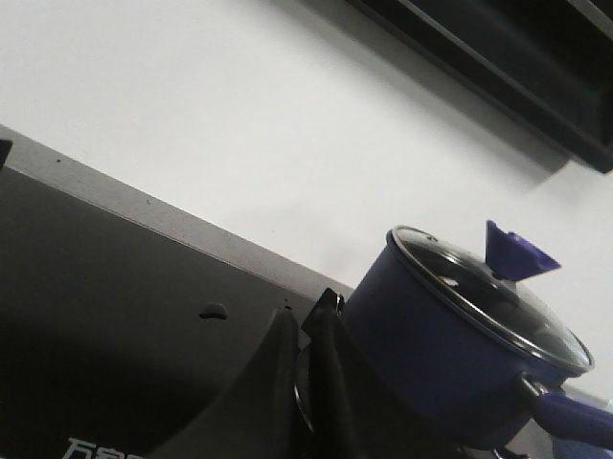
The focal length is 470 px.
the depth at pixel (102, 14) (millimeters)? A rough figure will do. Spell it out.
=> Four hundred eighty-eight millimetres.
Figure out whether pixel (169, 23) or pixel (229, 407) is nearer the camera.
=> Pixel (229, 407).
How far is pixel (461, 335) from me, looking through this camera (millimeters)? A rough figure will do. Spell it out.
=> Two hundred ninety millimetres.
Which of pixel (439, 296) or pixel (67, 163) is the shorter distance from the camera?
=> Pixel (439, 296).
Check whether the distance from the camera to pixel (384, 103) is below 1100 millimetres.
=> Yes.
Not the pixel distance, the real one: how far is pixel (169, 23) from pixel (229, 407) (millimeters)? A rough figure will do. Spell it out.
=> Five hundred five millimetres.
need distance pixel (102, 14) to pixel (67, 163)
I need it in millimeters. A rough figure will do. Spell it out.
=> One hundred sixty millimetres.
